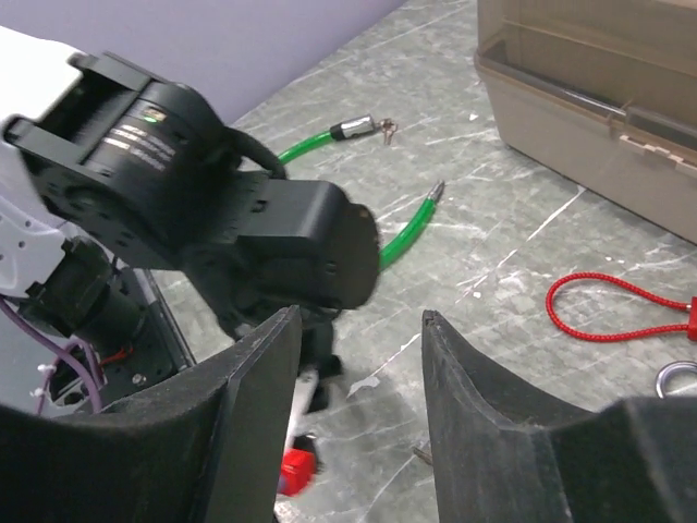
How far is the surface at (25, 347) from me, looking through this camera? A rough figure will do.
61 centimeters
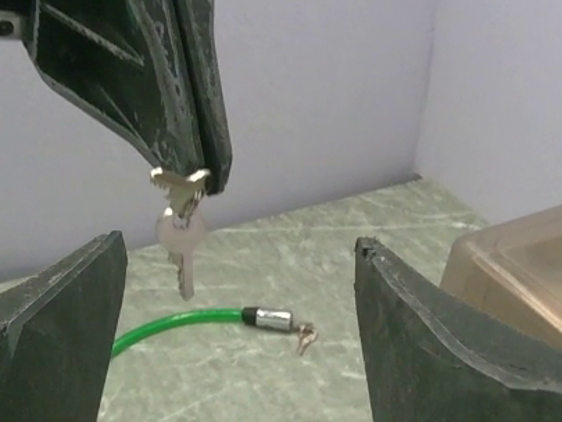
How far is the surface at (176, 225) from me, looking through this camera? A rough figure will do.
17 centimeters
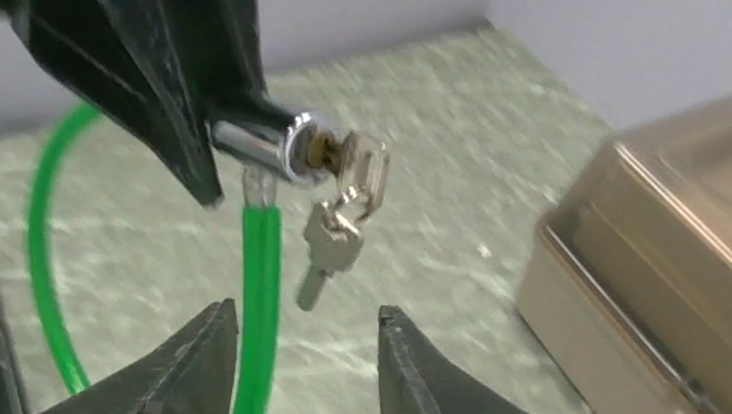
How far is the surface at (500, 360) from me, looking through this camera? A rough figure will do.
58 centimeters
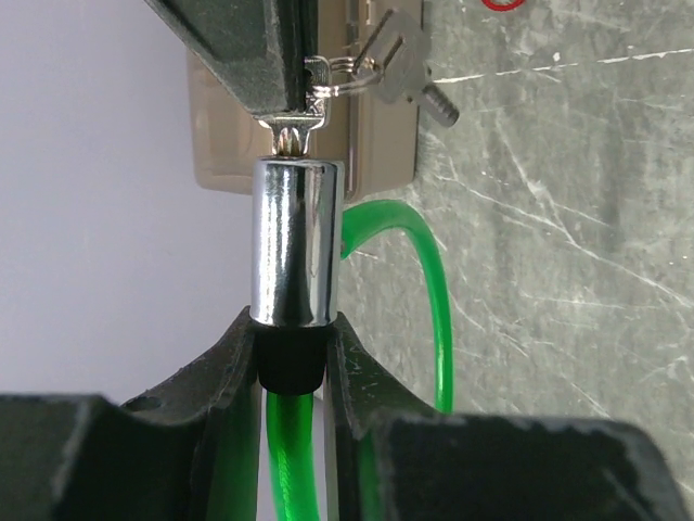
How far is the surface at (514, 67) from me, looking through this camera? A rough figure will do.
47 centimeters
